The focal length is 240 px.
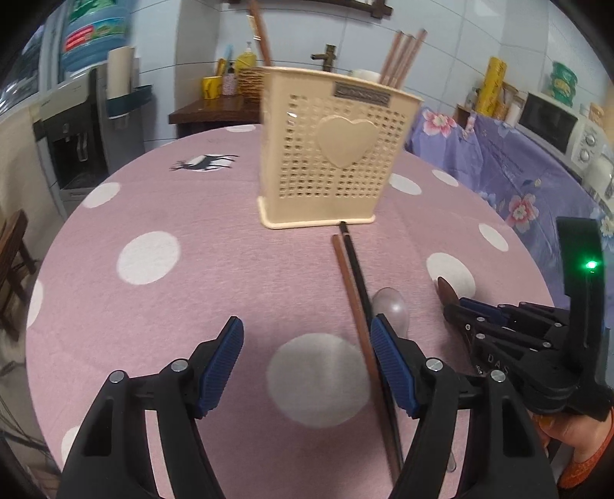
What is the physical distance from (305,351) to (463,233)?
0.298m

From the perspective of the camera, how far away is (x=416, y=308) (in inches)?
7.70

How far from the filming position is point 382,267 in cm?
22.6

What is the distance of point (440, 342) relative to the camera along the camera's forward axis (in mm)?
172

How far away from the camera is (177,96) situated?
24.41 inches

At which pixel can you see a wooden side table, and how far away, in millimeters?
(215, 111), 618 millimeters

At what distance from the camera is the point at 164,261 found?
0.191 m

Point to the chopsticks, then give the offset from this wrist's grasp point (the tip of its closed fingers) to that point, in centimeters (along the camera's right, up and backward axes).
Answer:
(357,307), offset (4.0, -0.5, -5.4)

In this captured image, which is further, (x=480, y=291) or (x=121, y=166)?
(x=121, y=166)

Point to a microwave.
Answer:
(552, 123)

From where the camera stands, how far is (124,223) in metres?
0.216

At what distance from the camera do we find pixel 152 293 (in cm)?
16.6

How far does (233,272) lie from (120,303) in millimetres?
109

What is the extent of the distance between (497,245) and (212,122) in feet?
2.827

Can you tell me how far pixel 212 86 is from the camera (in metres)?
0.759

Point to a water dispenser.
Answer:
(81, 126)

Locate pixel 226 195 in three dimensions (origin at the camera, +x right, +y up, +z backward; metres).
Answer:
(-0.100, 0.076, -0.272)

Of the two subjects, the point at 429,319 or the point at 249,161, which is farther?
the point at 249,161

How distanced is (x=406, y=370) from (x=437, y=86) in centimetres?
140.3

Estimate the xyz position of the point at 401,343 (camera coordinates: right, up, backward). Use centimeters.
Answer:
(3.9, -3.6, -8.9)

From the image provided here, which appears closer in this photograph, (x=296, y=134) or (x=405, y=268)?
(x=296, y=134)
